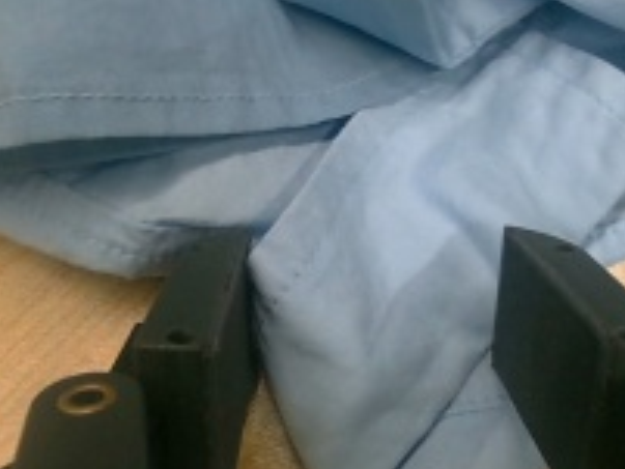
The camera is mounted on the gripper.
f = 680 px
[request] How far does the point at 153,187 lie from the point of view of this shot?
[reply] 103mm.
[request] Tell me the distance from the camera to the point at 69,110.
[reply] 97mm.
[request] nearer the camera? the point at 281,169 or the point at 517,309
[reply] The point at 517,309.
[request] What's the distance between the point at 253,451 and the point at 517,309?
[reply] 41mm.
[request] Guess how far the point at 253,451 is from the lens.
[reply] 92mm.
